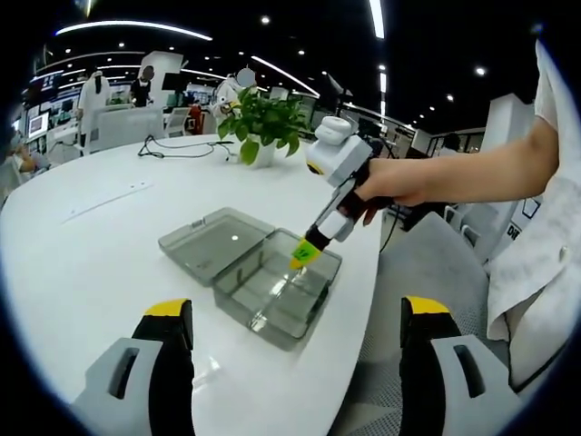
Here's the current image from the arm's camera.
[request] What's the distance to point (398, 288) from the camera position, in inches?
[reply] Its depth is about 10.8 inches.
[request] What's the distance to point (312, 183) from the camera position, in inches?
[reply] Its depth is about 28.4 inches.
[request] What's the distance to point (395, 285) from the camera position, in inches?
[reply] Its depth is about 11.3 inches.
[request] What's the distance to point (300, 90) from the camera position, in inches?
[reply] Its depth is about 180.4 inches.
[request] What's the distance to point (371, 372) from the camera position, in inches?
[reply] Its depth is about 6.6 inches.
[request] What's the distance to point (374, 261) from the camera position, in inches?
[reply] Its depth is about 15.0 inches.
